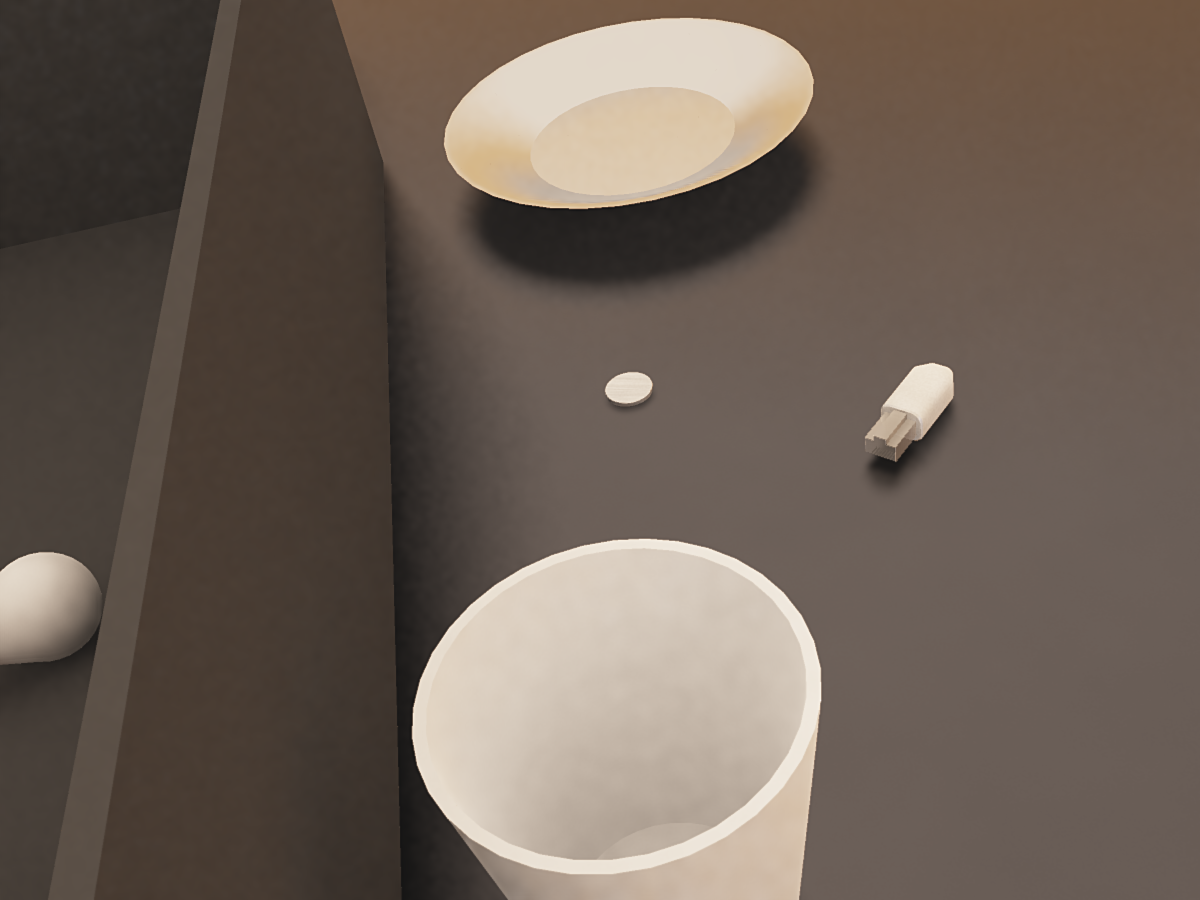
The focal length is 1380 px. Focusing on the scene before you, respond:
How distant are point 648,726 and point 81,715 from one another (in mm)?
202

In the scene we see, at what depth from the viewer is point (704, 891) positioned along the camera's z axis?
27.7 centimetres

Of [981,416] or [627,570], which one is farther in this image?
[981,416]

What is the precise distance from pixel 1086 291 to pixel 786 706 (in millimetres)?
277

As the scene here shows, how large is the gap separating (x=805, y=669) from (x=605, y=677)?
7.1 cm

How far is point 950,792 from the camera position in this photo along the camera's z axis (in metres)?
0.38

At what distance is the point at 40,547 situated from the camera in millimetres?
513

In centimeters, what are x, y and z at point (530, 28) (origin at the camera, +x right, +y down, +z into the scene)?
(-3.9, -23.8, 77.9)

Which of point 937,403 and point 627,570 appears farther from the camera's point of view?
point 937,403

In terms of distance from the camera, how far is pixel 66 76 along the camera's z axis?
637 millimetres

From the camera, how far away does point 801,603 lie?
1.422ft

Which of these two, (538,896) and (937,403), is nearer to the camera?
(538,896)

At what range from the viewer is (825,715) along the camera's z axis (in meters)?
0.40

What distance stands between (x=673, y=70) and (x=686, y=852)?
0.51 meters

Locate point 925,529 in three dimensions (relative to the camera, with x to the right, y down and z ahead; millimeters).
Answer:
(106, 26, 447)

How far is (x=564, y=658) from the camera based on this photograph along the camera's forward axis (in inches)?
13.38

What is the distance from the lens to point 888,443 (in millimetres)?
465
